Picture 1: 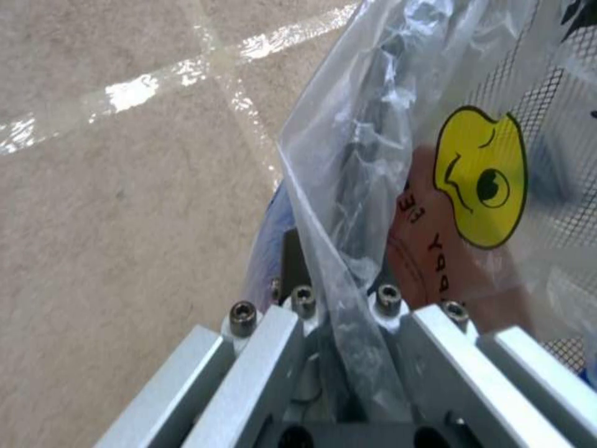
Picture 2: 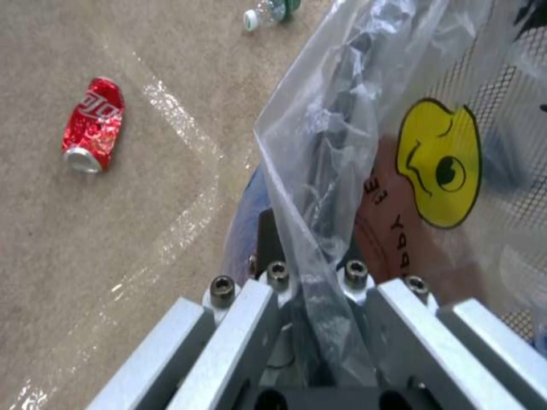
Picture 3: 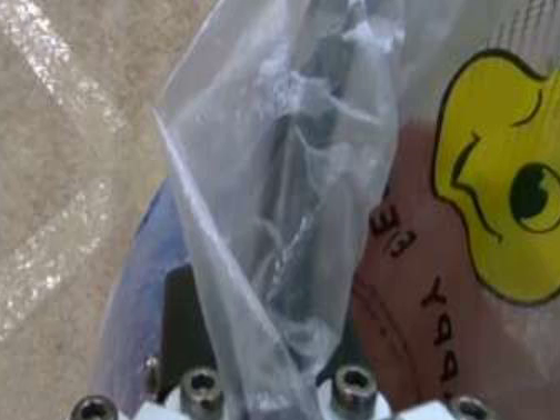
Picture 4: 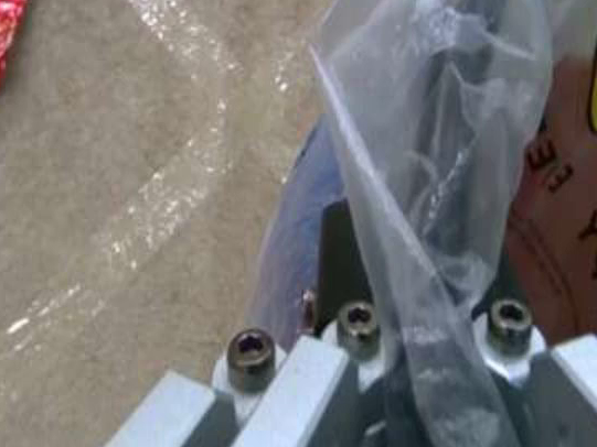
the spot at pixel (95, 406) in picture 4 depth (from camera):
0.413 m
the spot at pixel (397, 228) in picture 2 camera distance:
0.202 m
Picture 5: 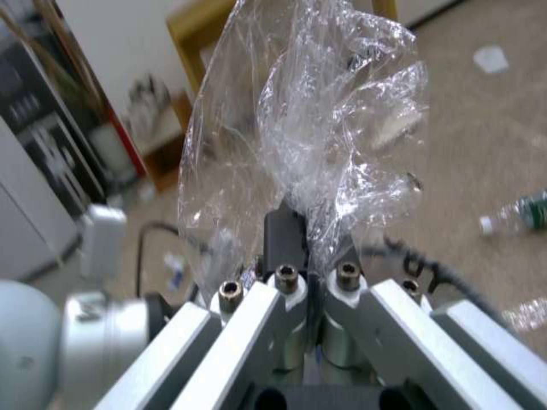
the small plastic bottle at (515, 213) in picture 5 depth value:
0.670 m
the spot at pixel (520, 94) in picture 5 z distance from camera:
1.025 m
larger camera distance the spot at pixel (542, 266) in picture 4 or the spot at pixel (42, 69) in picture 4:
the spot at pixel (42, 69) in picture 4
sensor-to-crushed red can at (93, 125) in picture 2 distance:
0.481 m
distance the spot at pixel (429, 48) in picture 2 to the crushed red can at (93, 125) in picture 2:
0.521 m
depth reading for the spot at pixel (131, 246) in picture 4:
0.452 m
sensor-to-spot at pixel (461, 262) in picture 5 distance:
0.685 m
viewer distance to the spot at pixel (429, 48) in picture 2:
0.145 m
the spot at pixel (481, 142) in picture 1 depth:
0.171 m
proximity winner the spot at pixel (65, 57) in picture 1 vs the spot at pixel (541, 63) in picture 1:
the spot at pixel (541, 63) in picture 1
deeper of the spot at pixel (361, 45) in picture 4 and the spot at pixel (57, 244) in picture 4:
the spot at pixel (57, 244) in picture 4
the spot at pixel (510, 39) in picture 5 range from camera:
1.343 m
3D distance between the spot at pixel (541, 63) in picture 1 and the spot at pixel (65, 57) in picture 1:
0.616 m
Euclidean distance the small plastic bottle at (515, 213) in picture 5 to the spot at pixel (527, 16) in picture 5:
1.273 m
